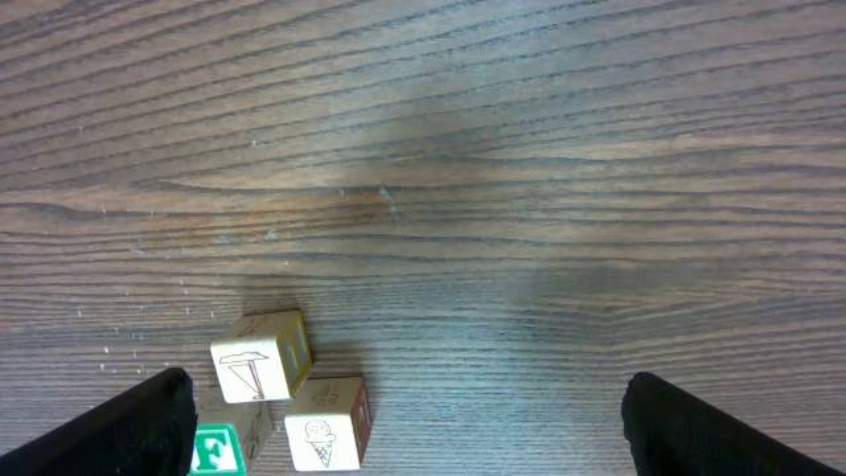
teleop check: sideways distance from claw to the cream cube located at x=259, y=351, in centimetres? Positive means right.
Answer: -6.7
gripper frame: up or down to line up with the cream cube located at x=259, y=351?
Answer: down
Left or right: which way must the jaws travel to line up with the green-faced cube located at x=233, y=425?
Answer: left
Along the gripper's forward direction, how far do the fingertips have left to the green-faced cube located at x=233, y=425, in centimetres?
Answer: 6.5
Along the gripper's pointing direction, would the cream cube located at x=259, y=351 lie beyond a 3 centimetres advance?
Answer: Yes.
